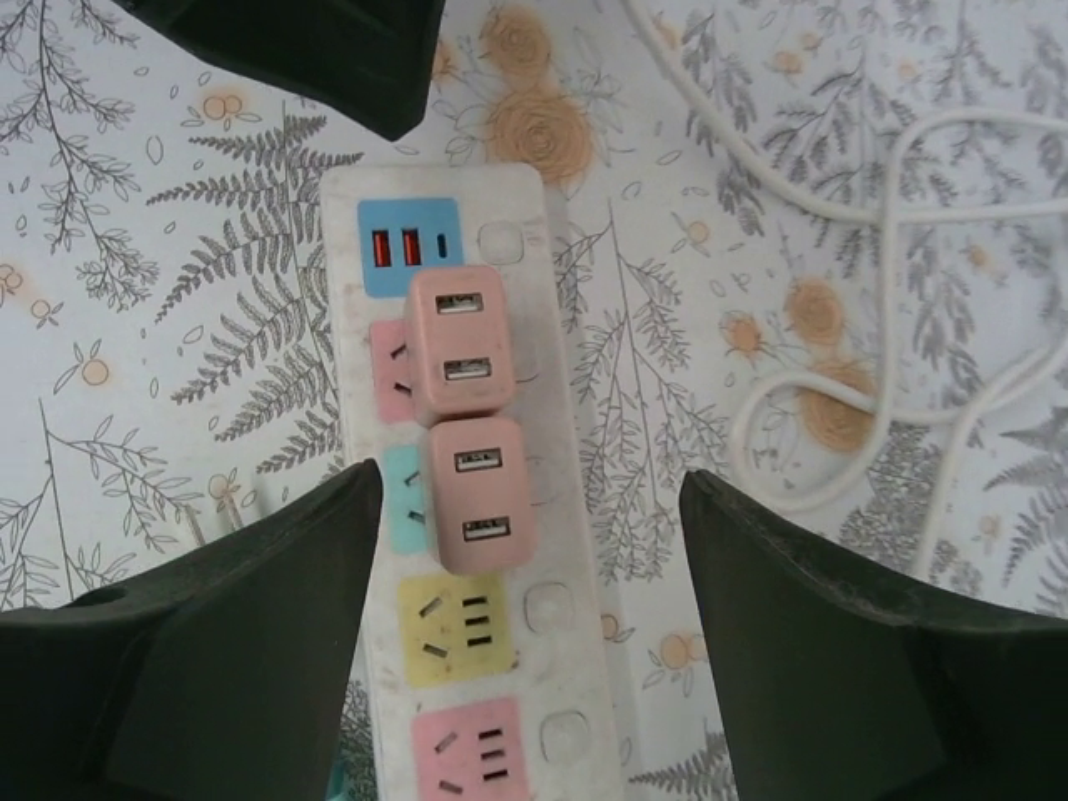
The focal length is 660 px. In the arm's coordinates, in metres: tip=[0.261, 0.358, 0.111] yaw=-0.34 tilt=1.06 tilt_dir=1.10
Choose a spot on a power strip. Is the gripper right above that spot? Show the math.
Power strip: pixel (491, 701)
Spot straight below the gripper: (508, 486)
Error right in the picture ≈ 0.005 m (as if seen from straight overhead; perspective puts the point's pixel left of the landing spot)
Error up in the picture ≈ -0.067 m
Picture right, in the arm's axes = (cos(yaw), sin(yaw)) = (cos(-0.34), sin(-0.34)) = (0.943, -0.333)
Picture up, in the arm's axes = (-sin(yaw), cos(yaw)) = (0.333, 0.943)
Move = error right × picture right + error up × picture up = 0.005 × (0.943, -0.333) + (-0.067) × (0.333, 0.943) = (-0.018, -0.065) m
Target = tip + move = (0.261, 0.358) + (-0.018, -0.065) = (0.243, 0.293) m
Length of the move = √((-0.018)² + (-0.065)²) = 0.067 m
Lined up (within 0.02 m)? 0.067 ≥ 0.02, so no
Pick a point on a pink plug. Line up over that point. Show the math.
Pink plug: pixel (458, 334)
Spot straight below the gripper: (508, 486)
Error right in the picture ≈ -0.015 m
Error up in the picture ≈ 0.039 m
Picture right, in the arm's axes = (cos(yaw), sin(yaw)) = (cos(-0.34), sin(-0.34)) = (0.943, -0.333)
Picture up, in the arm's axes = (-sin(yaw), cos(yaw)) = (0.333, 0.943)
Move = error right × picture right + error up × picture up = -0.015 × (0.943, -0.333) + 0.039 × (0.333, 0.943) = (-0.001, 0.042) m
Target = tip + move = (0.261, 0.358) + (-0.001, 0.042) = (0.260, 0.400) m
Length of the move = √((-0.001)² + 0.042²) = 0.042 m
Lined up already (within 0.02 m)? 0.042 ≥ 0.02, so no
